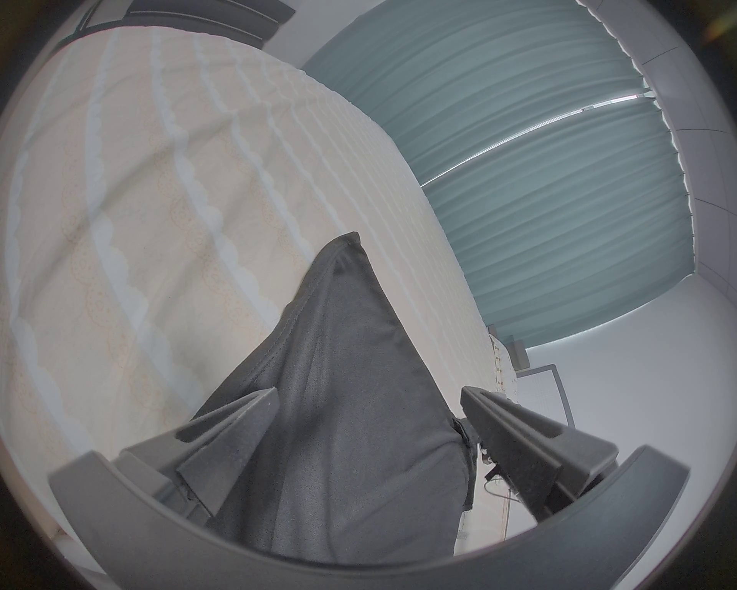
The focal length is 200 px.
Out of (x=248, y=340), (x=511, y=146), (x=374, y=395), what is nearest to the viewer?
(x=248, y=340)

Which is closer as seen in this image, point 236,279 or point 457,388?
point 236,279

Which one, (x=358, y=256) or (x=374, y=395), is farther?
(x=358, y=256)

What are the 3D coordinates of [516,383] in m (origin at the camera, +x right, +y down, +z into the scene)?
(1.142, 0.689, 1.234)

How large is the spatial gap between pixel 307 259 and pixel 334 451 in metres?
0.174

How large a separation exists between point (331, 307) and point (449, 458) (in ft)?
1.085

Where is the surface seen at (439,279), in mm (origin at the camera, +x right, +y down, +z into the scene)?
(218, -46, 584)

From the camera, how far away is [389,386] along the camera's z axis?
0.712 feet

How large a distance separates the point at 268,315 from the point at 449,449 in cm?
35.8

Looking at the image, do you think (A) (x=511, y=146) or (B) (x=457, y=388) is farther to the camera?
(A) (x=511, y=146)

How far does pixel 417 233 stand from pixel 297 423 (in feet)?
1.814

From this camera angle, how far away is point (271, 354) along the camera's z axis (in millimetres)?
128

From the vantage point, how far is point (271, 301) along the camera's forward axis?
14.7 cm

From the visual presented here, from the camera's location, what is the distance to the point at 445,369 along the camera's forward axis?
0.384 metres

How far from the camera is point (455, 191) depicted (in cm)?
126.8

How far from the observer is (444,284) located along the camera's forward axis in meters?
0.624

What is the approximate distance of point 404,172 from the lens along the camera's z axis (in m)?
0.838

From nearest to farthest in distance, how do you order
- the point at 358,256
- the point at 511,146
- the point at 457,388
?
the point at 358,256
the point at 457,388
the point at 511,146

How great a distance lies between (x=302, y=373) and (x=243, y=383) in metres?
0.047

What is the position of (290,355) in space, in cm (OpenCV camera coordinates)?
(-5.8, 4.6, 14.1)

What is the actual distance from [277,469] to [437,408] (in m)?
0.267

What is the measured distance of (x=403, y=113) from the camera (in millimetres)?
1132

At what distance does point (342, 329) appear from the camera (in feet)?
0.641
